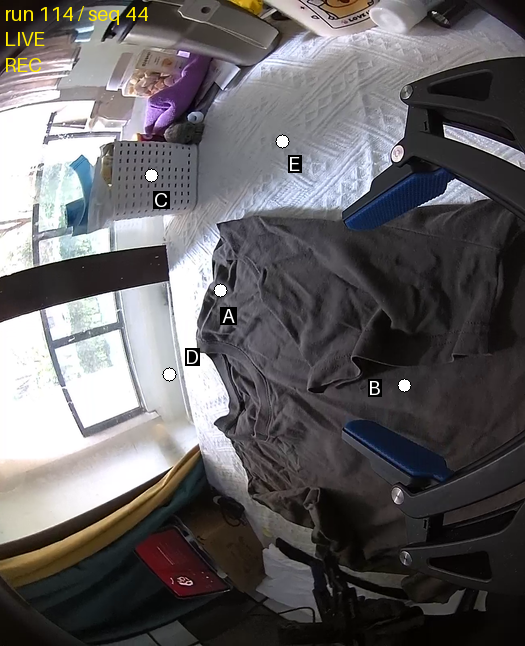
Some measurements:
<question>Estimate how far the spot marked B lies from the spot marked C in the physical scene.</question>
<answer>~33 cm.</answer>
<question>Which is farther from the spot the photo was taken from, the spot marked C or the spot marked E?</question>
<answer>The spot marked C.</answer>
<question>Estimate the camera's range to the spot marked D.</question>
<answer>~184 cm.</answer>
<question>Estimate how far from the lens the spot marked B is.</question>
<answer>~17 cm.</answer>
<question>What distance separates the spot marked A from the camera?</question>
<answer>~28 cm.</answer>
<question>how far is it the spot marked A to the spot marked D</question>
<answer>~181 cm.</answer>
